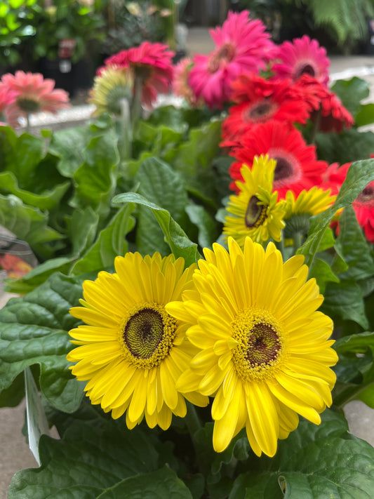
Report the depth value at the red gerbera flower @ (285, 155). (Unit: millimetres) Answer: 564mm
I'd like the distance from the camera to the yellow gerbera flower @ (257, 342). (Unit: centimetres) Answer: 38.5cm
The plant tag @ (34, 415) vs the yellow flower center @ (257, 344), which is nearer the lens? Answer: the yellow flower center
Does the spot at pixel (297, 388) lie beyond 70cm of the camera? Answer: no
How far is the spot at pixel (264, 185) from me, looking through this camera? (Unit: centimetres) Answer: 44.0cm
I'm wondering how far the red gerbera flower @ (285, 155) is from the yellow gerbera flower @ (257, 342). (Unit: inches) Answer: 8.5in
